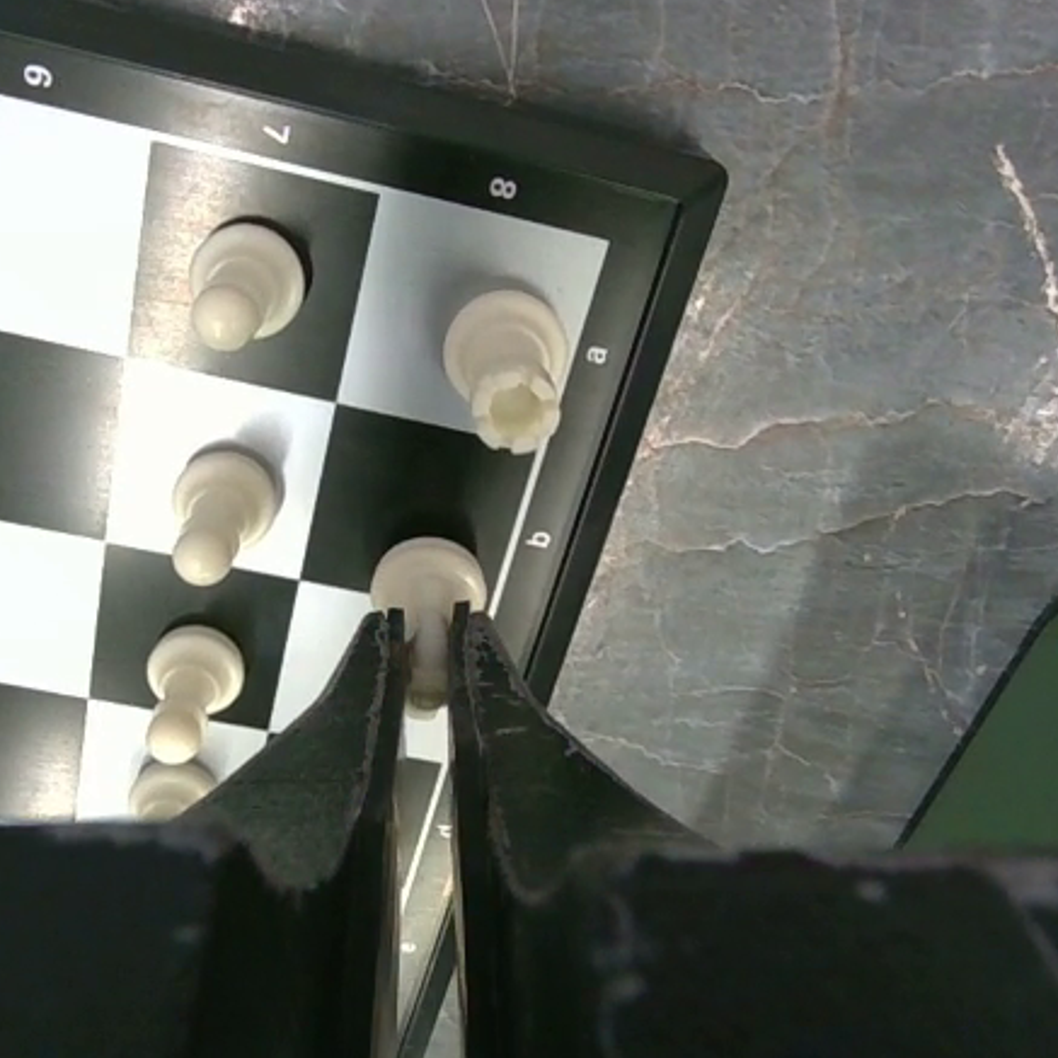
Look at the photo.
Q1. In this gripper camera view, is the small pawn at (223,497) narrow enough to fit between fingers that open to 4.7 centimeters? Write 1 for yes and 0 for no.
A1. 1

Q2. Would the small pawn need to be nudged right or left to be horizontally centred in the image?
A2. right

